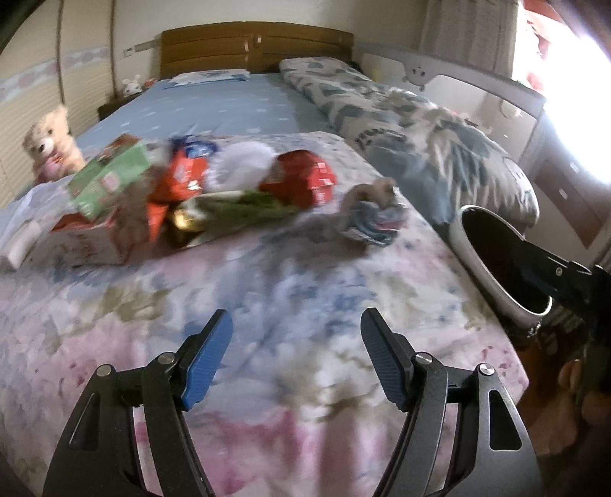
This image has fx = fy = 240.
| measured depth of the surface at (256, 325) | 15.7 centimeters |
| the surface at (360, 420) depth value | 11.3 centimeters |
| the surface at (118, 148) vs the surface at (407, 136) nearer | the surface at (118, 148) |
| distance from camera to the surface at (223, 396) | 12.1 centimeters |
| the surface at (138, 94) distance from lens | 132.2 centimeters |
